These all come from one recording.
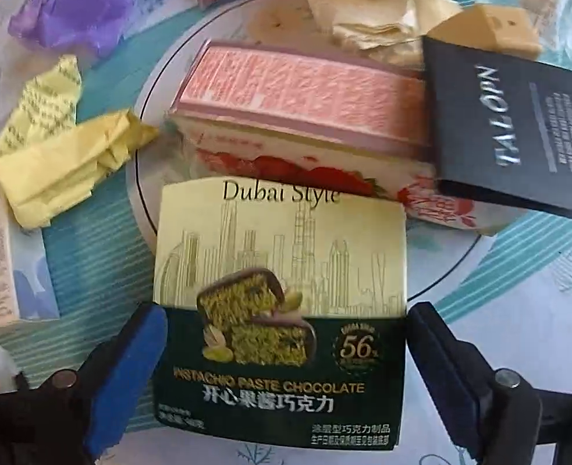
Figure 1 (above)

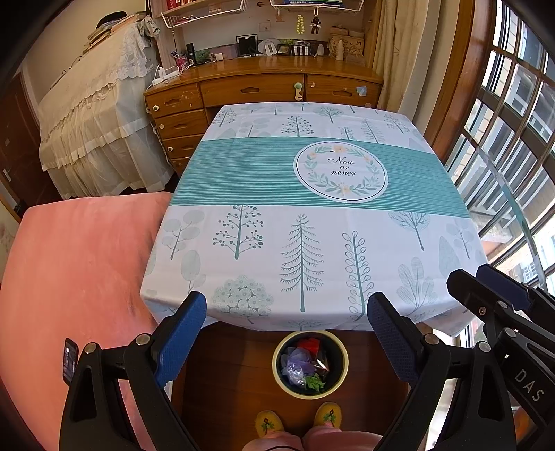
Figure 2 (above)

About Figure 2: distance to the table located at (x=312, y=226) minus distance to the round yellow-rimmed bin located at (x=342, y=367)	-217mm.
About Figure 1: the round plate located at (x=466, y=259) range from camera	130mm.
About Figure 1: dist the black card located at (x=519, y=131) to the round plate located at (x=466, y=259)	64mm.
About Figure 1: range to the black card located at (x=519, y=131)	80mm.
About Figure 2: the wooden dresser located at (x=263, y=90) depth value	811mm.
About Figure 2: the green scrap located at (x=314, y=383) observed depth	580mm.
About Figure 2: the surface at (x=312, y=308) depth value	283mm.
